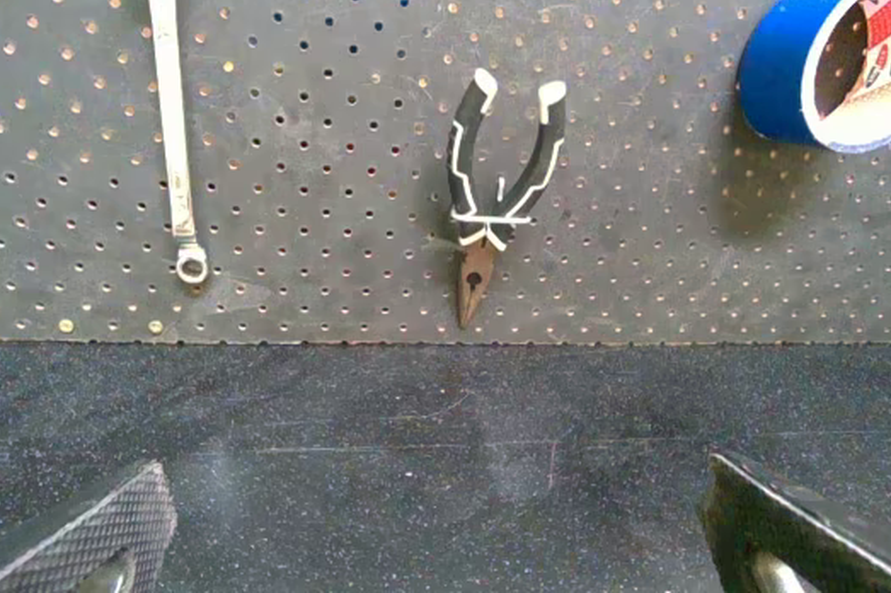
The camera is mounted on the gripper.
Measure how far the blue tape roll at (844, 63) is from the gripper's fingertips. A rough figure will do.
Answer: Around 0.39 m
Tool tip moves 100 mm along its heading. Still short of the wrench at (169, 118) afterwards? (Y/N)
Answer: Y
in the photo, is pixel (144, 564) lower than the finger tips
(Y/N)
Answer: Y
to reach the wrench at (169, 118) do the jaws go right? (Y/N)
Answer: N
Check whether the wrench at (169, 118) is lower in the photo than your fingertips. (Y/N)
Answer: N
